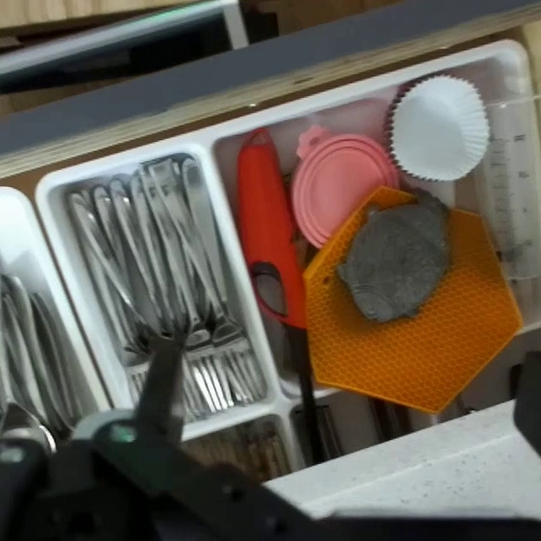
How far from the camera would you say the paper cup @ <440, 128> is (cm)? about 45.4 cm
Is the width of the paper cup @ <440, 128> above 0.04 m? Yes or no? yes
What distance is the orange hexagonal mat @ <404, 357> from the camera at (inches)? about 19.5 in
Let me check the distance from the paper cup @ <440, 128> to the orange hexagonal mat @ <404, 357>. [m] about 0.175 m
